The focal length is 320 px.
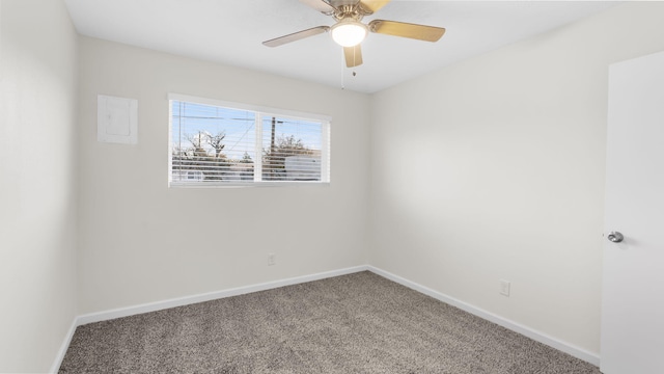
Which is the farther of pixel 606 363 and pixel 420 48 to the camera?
pixel 420 48

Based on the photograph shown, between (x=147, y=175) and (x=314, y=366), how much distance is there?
85.5 inches

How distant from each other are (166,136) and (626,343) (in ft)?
12.4

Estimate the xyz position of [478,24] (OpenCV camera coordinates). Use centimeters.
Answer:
(108, -120, 234)

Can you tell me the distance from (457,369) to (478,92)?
229cm

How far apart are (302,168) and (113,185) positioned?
1.89m

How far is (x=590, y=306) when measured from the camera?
221 cm

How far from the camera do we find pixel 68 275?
2371mm

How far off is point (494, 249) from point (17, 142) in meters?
3.24

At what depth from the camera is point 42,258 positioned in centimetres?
170

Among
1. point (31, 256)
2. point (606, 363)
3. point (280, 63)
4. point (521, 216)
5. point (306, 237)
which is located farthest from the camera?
point (306, 237)

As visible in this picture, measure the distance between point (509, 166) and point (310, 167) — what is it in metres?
2.14

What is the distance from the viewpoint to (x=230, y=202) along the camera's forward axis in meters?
3.30

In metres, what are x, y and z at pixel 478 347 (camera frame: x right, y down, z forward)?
(1.09, 1.19, 2.37)

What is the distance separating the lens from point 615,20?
2072 mm

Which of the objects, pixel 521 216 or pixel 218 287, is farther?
pixel 218 287

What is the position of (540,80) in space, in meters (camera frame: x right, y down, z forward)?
(1.61, -0.82, 2.46)

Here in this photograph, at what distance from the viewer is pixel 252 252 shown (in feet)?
11.3

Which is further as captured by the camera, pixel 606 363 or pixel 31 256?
pixel 606 363

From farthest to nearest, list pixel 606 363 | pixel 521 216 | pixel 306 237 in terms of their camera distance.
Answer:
pixel 306 237
pixel 521 216
pixel 606 363

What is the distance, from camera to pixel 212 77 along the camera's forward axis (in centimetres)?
316

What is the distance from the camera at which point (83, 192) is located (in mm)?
2639

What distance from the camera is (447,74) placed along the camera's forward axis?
3215 millimetres
